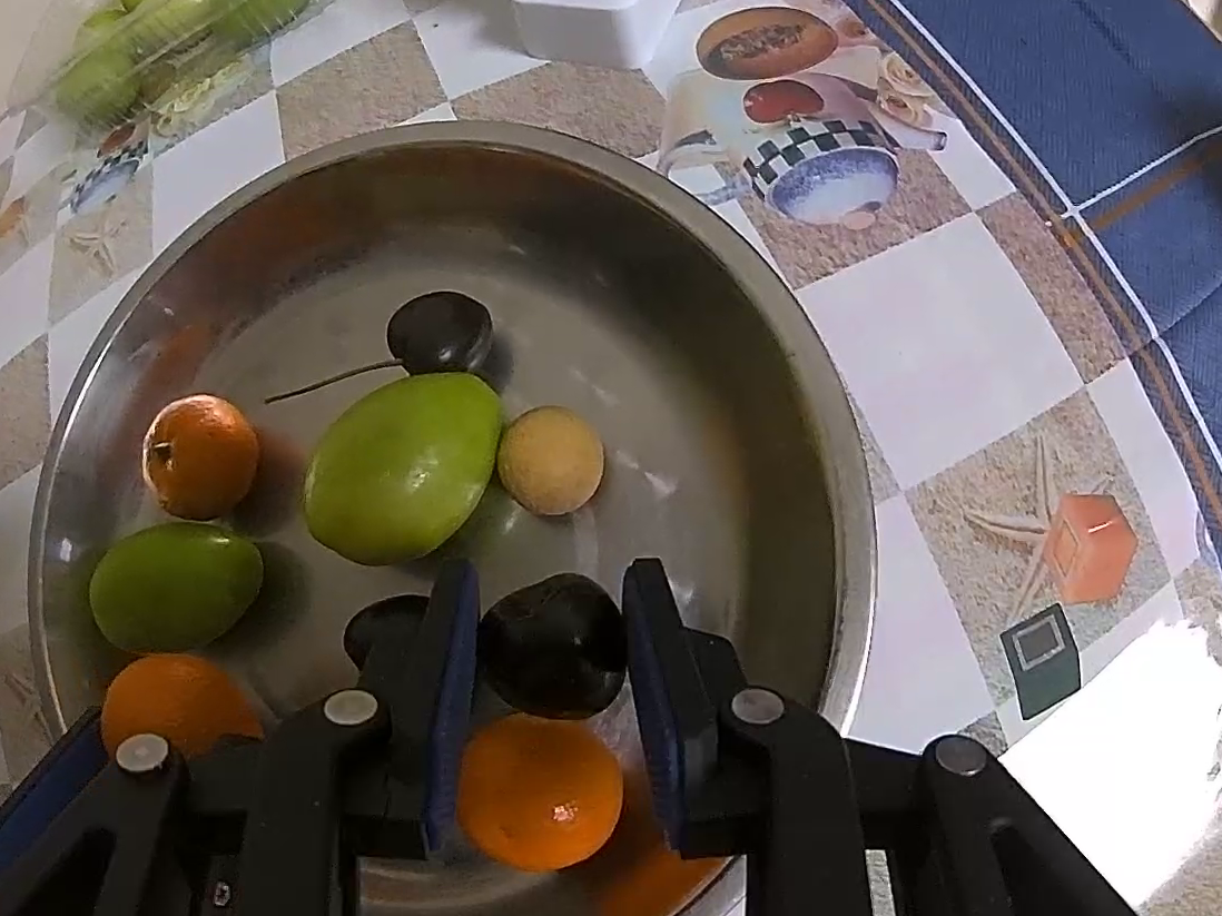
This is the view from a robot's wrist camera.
To centre the green mango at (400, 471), which direction would be counterproductive to pan, left or right?
Answer: Right
If every pixel's y were replaced by height minus y, which side would the green mango land on, right or left?
Answer: Left
